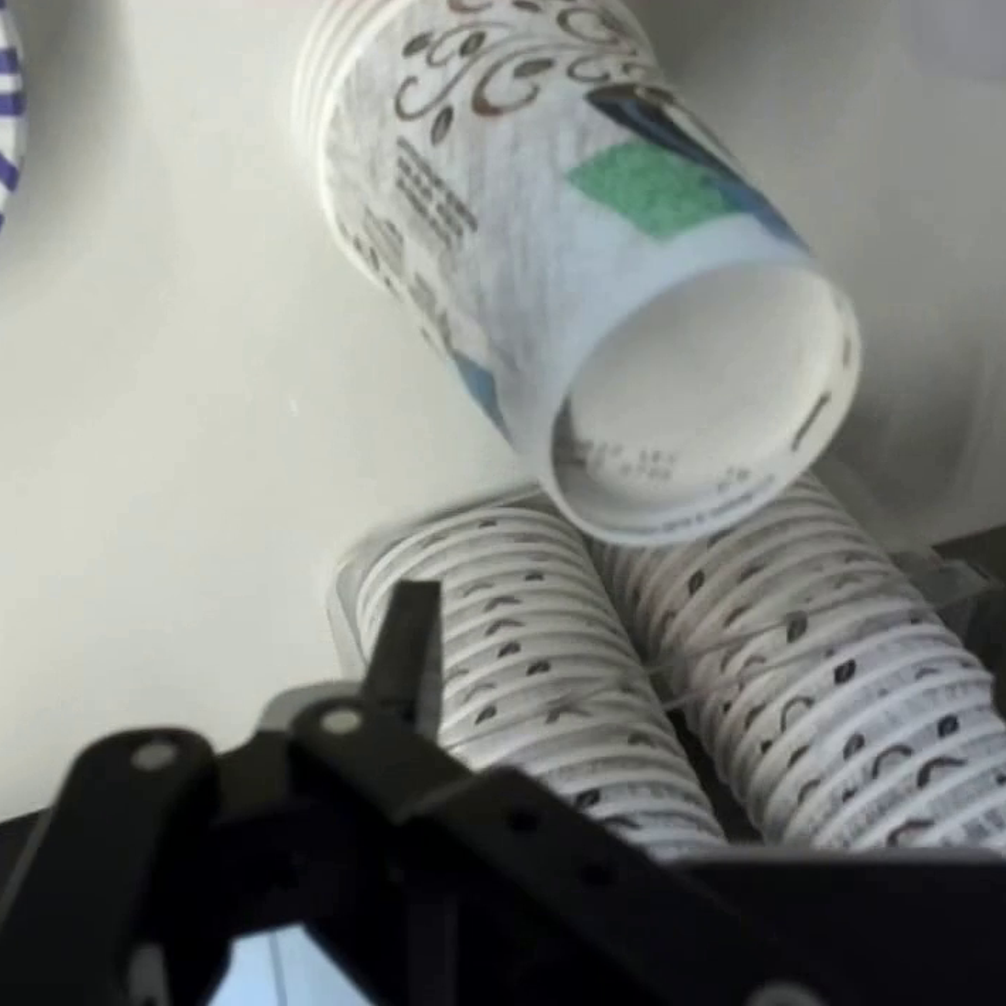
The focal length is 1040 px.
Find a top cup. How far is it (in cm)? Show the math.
Location: (543, 203)
Endpoints: (428, 336), (701, 128)
Apparent size = √((701 − 428)² + (336 − 128)²) = 343 px
Actual size ≈ 6.3 cm
Distance = focal length × actual size ÷ apparent size = 1040 × 6.3 ÷ 343 = 19.1 cm
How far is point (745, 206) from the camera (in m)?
0.173
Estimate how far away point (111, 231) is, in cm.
26.2
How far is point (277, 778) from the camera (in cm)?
11.2
